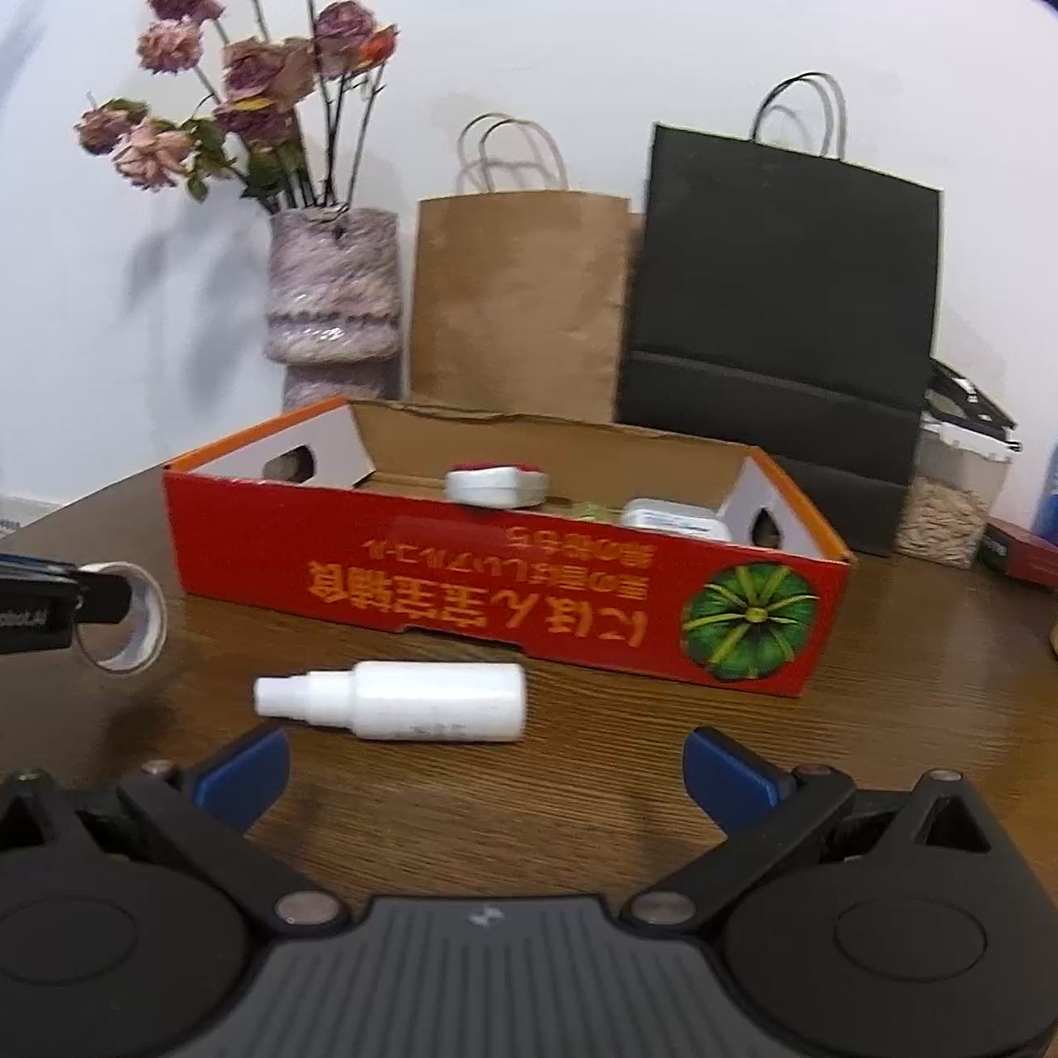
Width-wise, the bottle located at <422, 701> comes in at 0.029 m.
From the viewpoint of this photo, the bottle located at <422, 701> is 0.206 m away.
